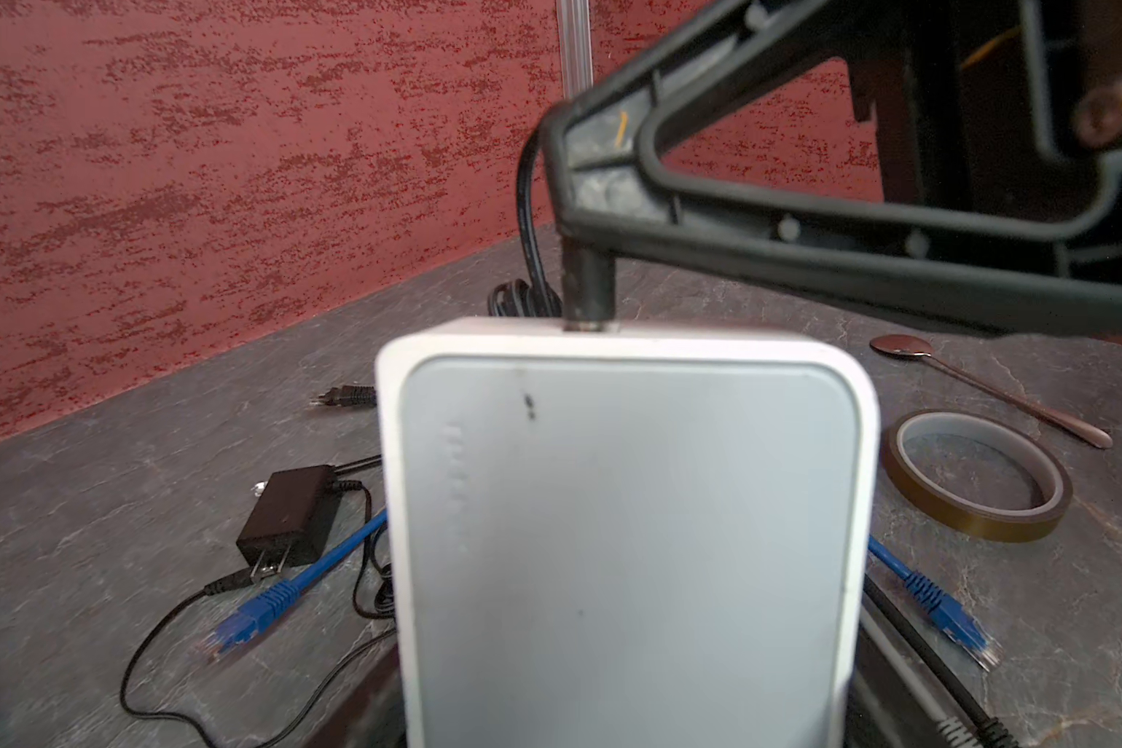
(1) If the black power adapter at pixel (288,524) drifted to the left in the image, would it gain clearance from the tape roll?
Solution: yes
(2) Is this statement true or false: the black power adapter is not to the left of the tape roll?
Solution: false
